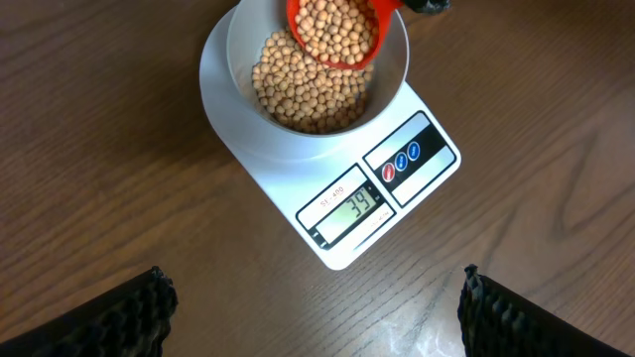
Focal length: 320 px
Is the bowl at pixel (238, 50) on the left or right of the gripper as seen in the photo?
left
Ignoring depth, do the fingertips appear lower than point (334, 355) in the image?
no
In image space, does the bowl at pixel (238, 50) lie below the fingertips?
no
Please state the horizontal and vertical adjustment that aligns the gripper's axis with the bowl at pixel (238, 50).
left: 5.5 centimeters; up: 5.5 centimeters
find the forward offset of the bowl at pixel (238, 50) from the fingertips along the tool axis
16.4 centimeters
